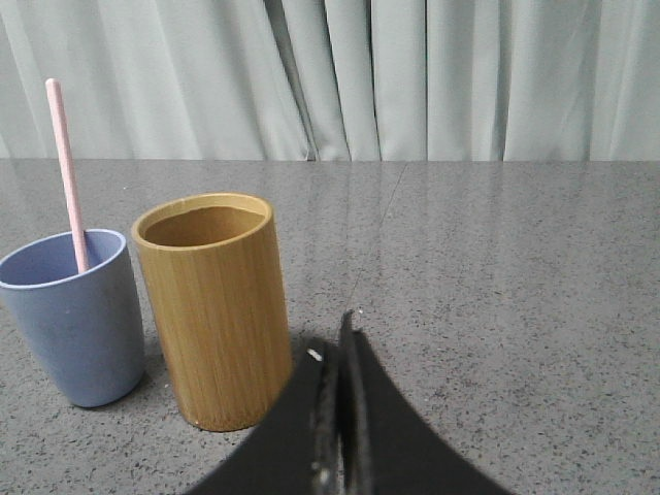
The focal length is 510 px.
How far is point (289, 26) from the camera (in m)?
0.731
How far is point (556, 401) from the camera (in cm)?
32.2
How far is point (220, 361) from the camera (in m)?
0.297
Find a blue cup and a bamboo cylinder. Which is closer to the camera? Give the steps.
Blue cup: pixel (78, 320), depth ≈ 30.9 cm
Bamboo cylinder: pixel (207, 246), depth ≈ 26.8 cm
Depths: 26.8 < 30.9
Closer: bamboo cylinder
